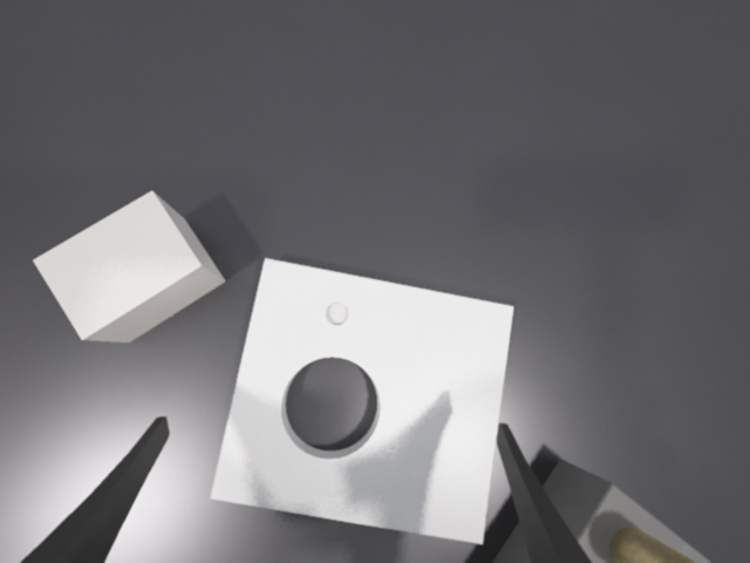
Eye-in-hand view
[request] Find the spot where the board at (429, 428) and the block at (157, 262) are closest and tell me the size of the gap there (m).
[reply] 0.015 meters
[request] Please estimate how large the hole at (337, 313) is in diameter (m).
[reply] 0.008 meters
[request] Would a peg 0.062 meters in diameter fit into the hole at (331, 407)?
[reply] no
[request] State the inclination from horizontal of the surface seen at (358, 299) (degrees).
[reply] 0°
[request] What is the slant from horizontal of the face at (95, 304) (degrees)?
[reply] 0°
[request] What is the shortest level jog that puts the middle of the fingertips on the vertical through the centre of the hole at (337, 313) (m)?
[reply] 0.035 meters
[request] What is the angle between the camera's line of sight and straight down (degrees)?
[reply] 10°
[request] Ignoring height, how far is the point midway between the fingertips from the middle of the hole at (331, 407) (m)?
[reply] 0.003 meters
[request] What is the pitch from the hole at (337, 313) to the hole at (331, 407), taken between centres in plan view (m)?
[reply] 0.032 meters
